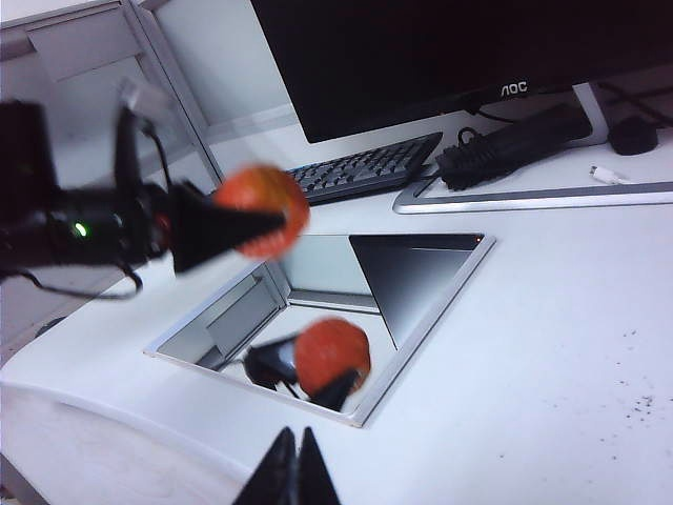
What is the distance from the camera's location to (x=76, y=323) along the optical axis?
0.571m

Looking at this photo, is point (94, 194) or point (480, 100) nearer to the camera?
point (94, 194)

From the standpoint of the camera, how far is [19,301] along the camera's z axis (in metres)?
0.776

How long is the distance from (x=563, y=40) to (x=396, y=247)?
210 mm

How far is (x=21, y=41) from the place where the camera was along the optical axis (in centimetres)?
77.2

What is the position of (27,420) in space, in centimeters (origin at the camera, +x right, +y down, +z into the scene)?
(-31.0, 16.7, 47.2)

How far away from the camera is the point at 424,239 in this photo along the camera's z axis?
427 mm

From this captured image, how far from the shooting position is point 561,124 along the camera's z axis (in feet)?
1.525

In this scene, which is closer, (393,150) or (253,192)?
(253,192)

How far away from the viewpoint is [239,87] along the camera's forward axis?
880 mm

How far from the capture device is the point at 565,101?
0.493m

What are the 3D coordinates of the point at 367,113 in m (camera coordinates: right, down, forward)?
(0.027, -0.151, 0.524)

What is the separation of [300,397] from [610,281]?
0.663ft

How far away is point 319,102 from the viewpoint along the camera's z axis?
1.830 feet

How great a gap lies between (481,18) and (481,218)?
167mm

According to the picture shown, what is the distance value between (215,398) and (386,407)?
5.22 inches

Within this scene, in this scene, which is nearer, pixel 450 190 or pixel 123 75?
pixel 450 190
